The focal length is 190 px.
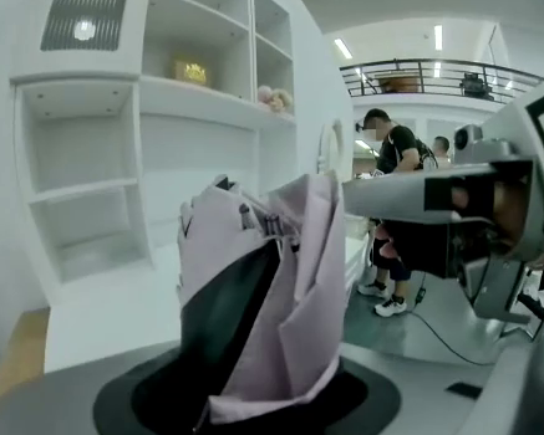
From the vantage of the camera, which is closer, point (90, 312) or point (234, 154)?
point (90, 312)

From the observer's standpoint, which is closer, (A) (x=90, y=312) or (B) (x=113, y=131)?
(A) (x=90, y=312)

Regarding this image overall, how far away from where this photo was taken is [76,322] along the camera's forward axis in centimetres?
20.9

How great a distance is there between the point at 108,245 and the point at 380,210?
72.1cm

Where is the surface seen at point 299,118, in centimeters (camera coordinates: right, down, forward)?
(13.7, -47.4, 87.2)

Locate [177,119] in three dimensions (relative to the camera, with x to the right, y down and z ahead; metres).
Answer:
(-0.355, -0.394, 0.649)

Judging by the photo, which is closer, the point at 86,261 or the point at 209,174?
the point at 86,261

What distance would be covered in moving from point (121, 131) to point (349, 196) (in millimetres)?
642

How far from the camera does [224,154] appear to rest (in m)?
0.857

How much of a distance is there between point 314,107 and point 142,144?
4.360 ft

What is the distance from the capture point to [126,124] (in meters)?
0.398

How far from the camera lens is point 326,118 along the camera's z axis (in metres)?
1.640

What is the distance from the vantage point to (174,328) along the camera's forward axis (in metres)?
0.257

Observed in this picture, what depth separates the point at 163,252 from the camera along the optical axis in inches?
22.23

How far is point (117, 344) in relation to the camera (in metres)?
0.195

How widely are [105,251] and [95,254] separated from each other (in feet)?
0.114

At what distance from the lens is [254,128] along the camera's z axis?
0.945 metres
